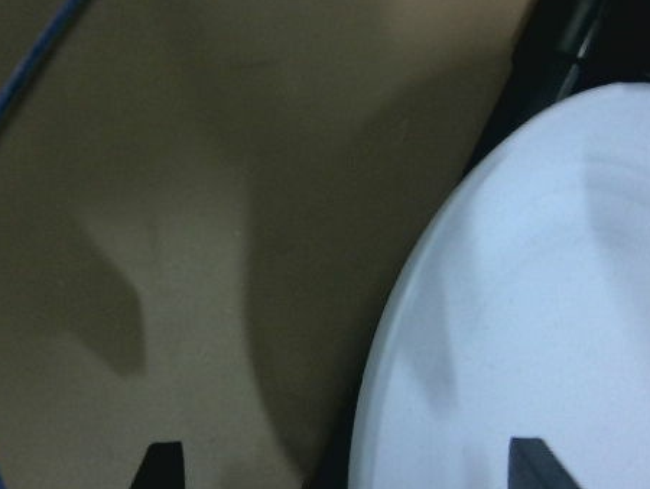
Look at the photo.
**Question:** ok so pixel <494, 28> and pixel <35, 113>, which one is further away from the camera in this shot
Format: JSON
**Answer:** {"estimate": "pixel <494, 28>"}

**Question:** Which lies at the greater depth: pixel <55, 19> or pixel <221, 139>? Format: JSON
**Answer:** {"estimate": "pixel <221, 139>"}

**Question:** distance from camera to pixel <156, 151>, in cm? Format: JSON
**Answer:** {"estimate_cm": 16.8}

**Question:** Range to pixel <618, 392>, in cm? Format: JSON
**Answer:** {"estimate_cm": 22.5}

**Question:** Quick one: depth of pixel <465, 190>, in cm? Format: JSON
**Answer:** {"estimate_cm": 16.8}

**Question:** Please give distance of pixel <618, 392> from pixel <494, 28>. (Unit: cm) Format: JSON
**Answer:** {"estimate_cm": 12.4}

